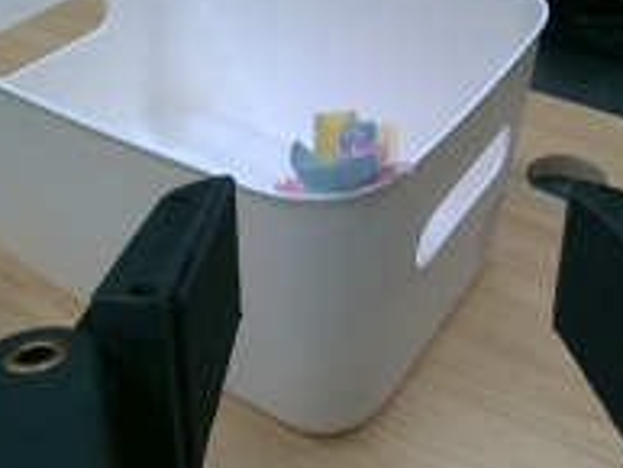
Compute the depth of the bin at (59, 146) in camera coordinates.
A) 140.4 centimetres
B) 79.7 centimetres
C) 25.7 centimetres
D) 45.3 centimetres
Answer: C
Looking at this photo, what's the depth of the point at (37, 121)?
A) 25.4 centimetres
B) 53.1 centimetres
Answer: A
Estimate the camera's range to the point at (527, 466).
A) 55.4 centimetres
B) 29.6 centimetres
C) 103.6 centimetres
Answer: B
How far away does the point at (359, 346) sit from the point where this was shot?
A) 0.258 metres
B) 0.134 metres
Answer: A
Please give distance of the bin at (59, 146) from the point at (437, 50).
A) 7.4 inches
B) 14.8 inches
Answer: A
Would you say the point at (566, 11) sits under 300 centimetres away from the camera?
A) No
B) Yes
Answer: B
